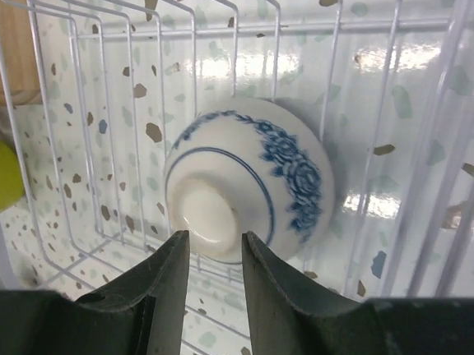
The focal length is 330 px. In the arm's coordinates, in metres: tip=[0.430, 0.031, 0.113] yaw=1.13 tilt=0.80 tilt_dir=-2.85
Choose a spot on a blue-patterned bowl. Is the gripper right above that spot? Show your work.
Blue-patterned bowl: at (248, 168)
Where the gripper would land: (238, 223)
Offset right in the image ≈ -0.002 m
Offset up in the image ≈ 0.026 m
Image right, in the arm's axes = (cos(yaw), sin(yaw)) = (cos(1.13), sin(1.13)) = (0.427, 0.904)
Image up, in the arm's axes = (-sin(yaw), cos(yaw)) = (-0.904, 0.427)
Move = offset right × image right + offset up × image up = -0.002 × (0.427, 0.904) + 0.026 × (-0.904, 0.427) = (-0.024, 0.009) m
New position = tip + move = (0.430, 0.031) + (-0.024, 0.009) = (0.406, 0.040) m
Length of the move = √((-0.024)² + 0.009²) = 0.026 m
Lined up (within 0.02 m)? 0.026 ≥ 0.02, so no
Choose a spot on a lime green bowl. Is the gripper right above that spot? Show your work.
Lime green bowl: at (1, 159)
Where the gripper would land: (238, 223)
Offset right in the image ≈ -0.377 m
Offset up in the image ≈ -0.016 m, ignoring height (the point only appears above the landing spot because of the viewpoint)
Image right, in the arm's axes = (cos(yaw), sin(yaw)) = (cos(1.13), sin(1.13)) = (0.427, 0.904)
Image up, in the arm's axes = (-sin(yaw), cos(yaw)) = (-0.904, 0.427)
Move = offset right × image right + offset up × image up = -0.377 × (0.427, 0.904) + (-0.016) × (-0.904, 0.427) = (-0.147, -0.348) m
New position = tip + move = (0.430, 0.031) + (-0.147, -0.348) = (0.283, -0.317) m
Length of the move = √((-0.147)² + (-0.348)²) = 0.378 m
Lined up (within 0.02 m)? 0.378 ≥ 0.02, so no
